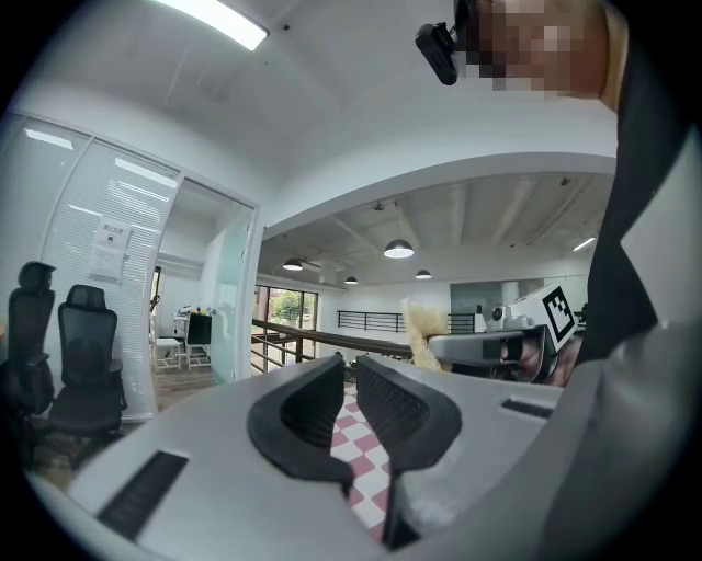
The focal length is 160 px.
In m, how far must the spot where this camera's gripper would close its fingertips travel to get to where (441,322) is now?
0.117

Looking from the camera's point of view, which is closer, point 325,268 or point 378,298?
point 325,268

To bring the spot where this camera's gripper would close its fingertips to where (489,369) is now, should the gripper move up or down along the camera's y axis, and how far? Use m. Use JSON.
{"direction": "down", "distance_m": 0.045}

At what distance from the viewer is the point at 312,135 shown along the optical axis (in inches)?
75.16

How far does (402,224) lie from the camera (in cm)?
448.3

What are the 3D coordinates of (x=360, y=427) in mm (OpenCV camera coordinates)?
(43, 570, 489)

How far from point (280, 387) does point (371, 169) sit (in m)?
1.551

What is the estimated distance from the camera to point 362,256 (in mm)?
6601

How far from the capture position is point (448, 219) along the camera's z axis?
413.4cm

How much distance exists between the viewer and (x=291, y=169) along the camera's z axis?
2044 mm

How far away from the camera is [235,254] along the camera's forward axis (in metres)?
1.846

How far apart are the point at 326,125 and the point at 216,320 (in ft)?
10.226

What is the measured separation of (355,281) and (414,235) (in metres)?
3.037

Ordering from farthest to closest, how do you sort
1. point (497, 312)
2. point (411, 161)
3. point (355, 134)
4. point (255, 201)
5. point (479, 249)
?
point (479, 249) > point (255, 201) > point (355, 134) > point (411, 161) > point (497, 312)

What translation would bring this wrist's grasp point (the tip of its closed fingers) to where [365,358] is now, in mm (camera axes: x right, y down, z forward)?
(3, 1, -9)

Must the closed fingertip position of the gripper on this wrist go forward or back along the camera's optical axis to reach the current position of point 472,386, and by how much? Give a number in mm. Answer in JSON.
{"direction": "back", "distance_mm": 63}

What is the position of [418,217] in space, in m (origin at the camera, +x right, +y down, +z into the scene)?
(1.921, -1.638, 4.204)

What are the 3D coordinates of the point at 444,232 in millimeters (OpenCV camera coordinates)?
(3123, -1432, 4830)

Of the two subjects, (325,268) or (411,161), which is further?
(325,268)

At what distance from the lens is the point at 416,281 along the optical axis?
6.315 meters

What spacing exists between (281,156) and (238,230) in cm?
132.9

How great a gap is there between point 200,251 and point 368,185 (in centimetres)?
423.2

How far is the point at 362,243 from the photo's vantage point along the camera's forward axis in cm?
563.2

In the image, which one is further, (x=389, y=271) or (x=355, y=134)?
(x=389, y=271)

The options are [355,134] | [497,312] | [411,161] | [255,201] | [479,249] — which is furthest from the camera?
[479,249]

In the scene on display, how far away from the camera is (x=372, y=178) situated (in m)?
1.222

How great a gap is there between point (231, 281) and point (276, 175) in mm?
1600
